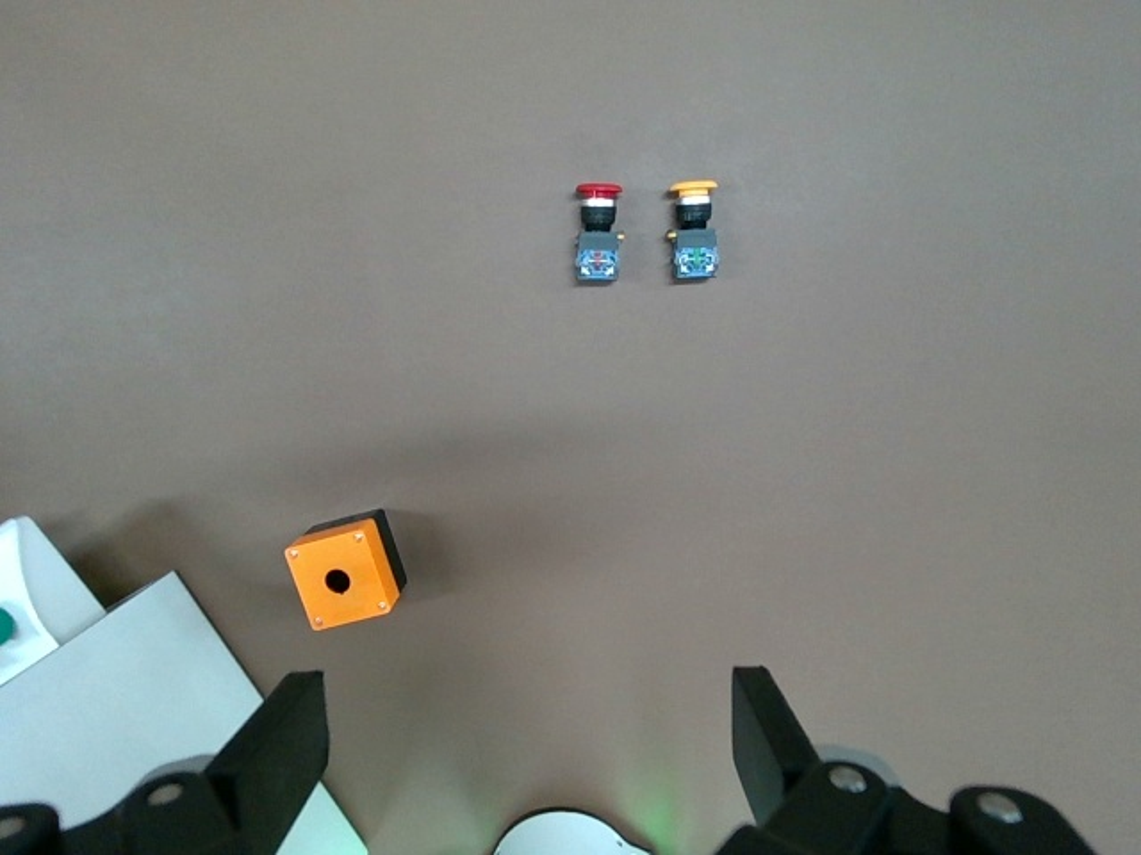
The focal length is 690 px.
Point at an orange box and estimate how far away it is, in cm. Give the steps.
Position in the image: (346, 569)
Edge pixels: (297, 587), (399, 553)
Size in pixels = sqrt((399 - 297)**2 + (587 - 553)**2) = 108 px
True size ~ 8.9 cm
Depth = focal length * true size / size in pixels = 690 * 8.9 / 108 = 56.9 cm
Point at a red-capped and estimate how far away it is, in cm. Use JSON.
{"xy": [596, 187], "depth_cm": 55.3}
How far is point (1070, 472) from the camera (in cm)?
62.3
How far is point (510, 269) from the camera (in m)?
0.593
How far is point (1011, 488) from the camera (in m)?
0.626
